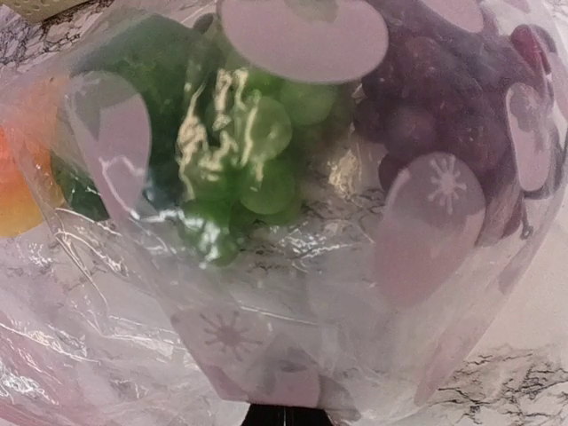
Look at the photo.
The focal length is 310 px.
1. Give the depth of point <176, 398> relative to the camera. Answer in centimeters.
12.9
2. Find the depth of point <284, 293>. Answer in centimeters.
13.0
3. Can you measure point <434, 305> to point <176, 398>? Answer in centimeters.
13.3
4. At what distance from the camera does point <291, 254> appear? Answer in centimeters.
13.3
